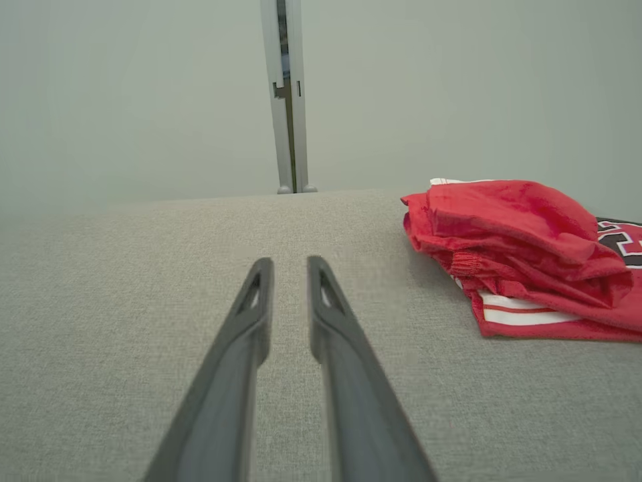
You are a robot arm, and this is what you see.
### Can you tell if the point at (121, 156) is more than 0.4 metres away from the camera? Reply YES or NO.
YES

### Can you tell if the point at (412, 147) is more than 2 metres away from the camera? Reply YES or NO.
NO

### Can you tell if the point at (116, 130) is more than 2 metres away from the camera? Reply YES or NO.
NO

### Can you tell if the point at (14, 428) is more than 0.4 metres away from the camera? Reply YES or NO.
NO

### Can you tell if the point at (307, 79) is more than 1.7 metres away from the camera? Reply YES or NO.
NO

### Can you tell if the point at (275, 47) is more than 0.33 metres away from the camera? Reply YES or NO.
YES

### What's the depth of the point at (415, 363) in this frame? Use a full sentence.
Looking through the camera, the point at (415, 363) is about 0.249 metres away.

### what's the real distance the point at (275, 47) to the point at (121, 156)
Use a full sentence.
The segment joining the point at (275, 47) and the point at (121, 156) has a length of 0.505 metres.

